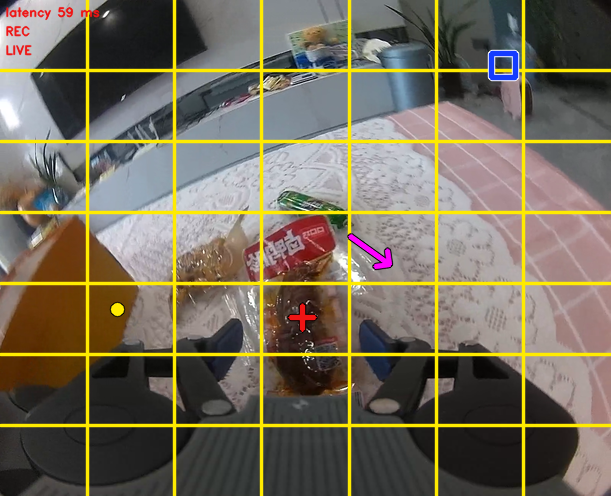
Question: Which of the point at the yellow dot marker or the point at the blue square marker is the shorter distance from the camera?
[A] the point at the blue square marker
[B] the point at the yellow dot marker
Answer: B

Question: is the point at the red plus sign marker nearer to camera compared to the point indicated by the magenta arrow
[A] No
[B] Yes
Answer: B

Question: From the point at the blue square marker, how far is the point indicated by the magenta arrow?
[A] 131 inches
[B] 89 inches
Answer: B

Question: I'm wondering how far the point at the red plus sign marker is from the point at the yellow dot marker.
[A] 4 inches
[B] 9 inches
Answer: B

